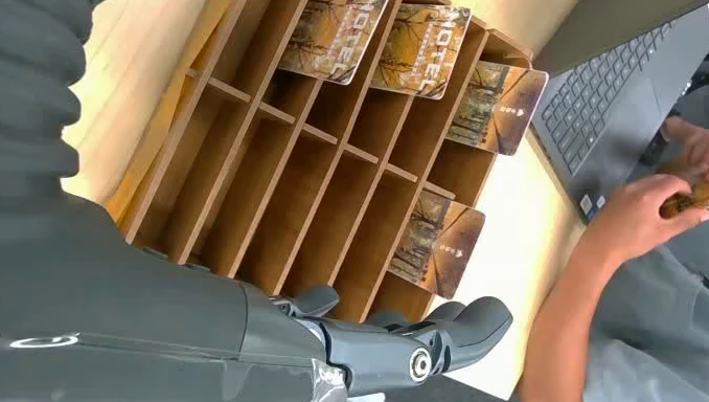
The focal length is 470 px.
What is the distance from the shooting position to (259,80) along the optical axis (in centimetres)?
26.3

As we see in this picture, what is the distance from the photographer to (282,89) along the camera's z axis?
0.955 feet

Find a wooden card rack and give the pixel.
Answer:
(280,154)

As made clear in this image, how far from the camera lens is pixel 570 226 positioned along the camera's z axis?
64.5 centimetres

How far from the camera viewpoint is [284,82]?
0.293 metres

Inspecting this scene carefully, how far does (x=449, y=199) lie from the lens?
0.287 metres

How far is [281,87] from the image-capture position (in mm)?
292

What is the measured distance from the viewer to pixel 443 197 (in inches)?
11.38

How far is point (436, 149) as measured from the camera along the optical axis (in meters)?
0.283
